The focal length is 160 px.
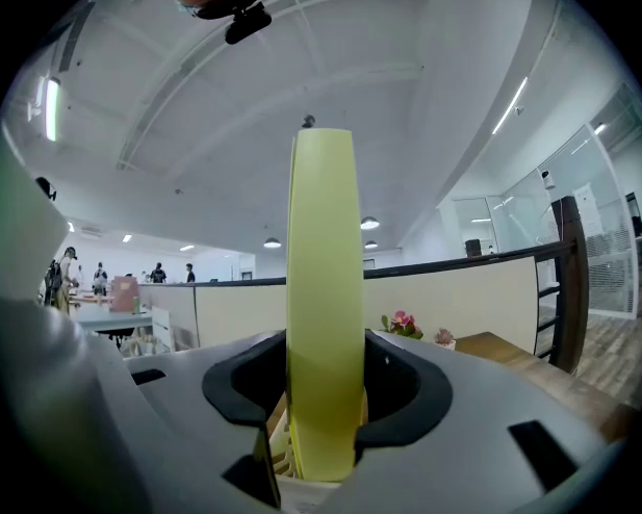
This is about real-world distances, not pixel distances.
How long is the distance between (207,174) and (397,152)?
4160mm

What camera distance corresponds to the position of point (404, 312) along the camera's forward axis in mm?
393

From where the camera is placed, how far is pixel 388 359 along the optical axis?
0.221ft

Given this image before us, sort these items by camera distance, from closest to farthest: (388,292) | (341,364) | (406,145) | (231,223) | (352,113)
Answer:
(341,364)
(388,292)
(352,113)
(406,145)
(231,223)

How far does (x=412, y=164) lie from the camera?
2.69 meters

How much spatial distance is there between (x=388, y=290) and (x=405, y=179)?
3969mm

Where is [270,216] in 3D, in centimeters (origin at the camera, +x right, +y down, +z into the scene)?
(-165.9, -130.1, 489.9)

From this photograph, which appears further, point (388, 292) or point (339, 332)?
point (388, 292)

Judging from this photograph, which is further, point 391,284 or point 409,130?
point 409,130

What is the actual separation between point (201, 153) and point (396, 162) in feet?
13.50

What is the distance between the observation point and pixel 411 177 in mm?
2947

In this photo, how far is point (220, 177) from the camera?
9.897ft

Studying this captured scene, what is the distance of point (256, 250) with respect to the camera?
5.95m

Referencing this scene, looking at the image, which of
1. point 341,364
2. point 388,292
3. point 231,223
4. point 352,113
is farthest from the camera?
point 231,223

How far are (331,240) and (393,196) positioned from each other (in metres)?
4.86

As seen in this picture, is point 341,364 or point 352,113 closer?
point 341,364

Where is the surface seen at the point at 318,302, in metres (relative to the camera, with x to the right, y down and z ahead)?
(-0.001, 0.026, 0.087)

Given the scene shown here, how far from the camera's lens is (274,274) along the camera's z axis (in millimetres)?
6041

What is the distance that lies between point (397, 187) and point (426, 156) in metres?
1.75

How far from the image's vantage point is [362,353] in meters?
0.08

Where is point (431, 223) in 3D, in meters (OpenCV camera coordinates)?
(2.482, -0.765, 3.055)

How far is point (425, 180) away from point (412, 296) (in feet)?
9.61

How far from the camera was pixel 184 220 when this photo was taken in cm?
379.8
